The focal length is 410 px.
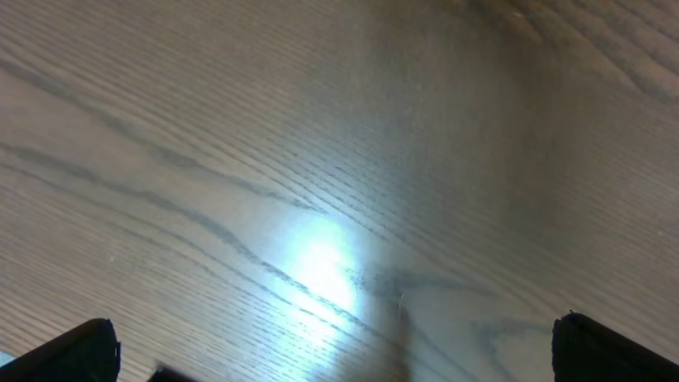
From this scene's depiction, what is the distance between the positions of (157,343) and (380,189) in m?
0.25

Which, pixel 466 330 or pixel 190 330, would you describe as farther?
pixel 190 330

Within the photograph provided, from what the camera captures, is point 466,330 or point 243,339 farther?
point 243,339

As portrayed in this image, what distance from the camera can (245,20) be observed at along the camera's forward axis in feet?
1.00

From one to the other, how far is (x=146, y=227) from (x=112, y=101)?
10.5 centimetres

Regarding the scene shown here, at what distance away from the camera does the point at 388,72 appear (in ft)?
0.99

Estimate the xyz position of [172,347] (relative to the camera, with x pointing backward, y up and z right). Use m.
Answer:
(-0.371, -0.141, -0.150)

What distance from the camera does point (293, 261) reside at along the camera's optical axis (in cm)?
34.0

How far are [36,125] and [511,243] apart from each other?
1.298 feet

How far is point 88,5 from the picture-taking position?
31.7 cm

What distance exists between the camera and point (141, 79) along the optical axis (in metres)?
0.32

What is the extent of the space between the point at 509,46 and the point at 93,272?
38.8cm

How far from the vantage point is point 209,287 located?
35.4 cm

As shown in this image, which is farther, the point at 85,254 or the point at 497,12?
the point at 85,254

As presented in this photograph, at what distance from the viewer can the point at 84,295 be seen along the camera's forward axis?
0.37 meters

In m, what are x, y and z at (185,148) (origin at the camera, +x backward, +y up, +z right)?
(-0.330, 0.034, -0.122)

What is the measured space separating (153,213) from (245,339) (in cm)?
13.4

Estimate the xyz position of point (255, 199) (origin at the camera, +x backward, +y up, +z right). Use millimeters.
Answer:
(-332, -7, -67)

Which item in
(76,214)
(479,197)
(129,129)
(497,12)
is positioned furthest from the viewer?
(76,214)

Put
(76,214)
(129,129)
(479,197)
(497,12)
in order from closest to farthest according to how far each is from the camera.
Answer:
(497,12)
(479,197)
(129,129)
(76,214)

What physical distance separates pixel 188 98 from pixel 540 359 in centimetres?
35.3

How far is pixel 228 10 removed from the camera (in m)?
0.30

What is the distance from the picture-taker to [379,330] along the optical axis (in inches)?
13.52
